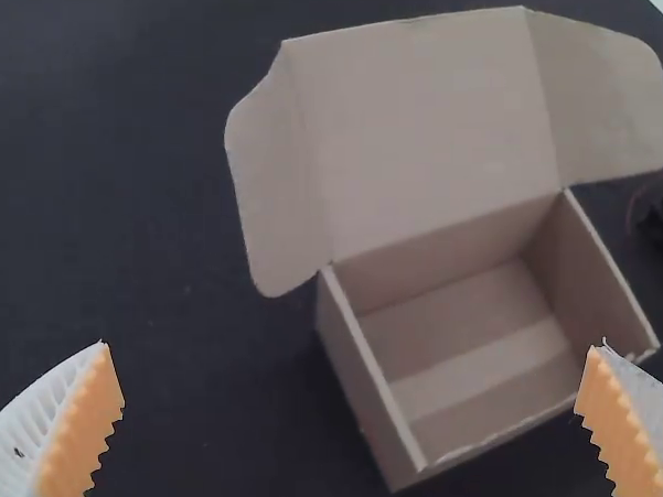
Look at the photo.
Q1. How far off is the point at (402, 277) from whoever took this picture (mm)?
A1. Roughly 390 millimeters from the viewpoint.

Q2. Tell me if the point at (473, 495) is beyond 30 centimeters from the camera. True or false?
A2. True

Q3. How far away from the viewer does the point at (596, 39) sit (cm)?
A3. 33.2 centimeters from the camera.

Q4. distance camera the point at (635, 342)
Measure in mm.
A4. I'd say 341 millimeters.

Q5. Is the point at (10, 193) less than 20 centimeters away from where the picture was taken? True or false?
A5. False

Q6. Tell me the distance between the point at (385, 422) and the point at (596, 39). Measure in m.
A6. 0.267 meters or so.

